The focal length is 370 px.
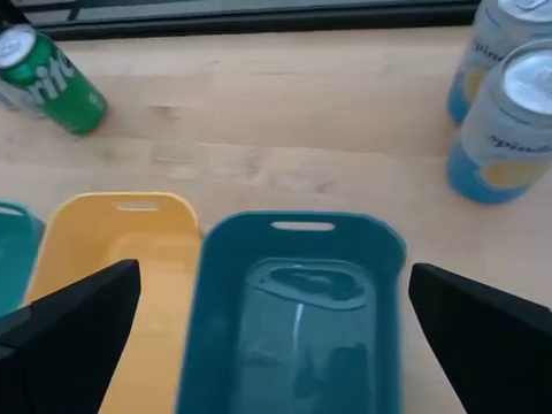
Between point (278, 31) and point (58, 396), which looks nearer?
point (58, 396)

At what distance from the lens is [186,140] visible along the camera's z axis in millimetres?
417

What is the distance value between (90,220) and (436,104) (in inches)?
13.85

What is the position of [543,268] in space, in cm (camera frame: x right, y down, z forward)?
(20.5, 4.8, 30.5)

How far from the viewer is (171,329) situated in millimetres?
337

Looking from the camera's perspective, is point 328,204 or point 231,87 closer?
point 328,204

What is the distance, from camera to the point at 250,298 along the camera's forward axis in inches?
13.05

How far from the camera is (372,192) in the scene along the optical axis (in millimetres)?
355

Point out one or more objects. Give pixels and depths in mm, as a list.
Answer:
- can (512, 132): 248 mm
- blue tray (292, 311): 321 mm

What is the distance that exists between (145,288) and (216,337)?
4.36 inches

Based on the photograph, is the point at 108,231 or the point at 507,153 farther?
the point at 108,231

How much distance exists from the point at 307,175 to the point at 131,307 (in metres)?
0.290

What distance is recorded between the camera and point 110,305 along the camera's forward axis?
84 millimetres

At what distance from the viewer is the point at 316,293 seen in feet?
1.058

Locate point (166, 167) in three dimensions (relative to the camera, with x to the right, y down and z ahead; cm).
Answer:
(-12.4, -4.5, 40.9)

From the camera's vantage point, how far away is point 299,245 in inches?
12.41

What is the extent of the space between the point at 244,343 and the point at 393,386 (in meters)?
0.123

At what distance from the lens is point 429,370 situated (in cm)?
29.1
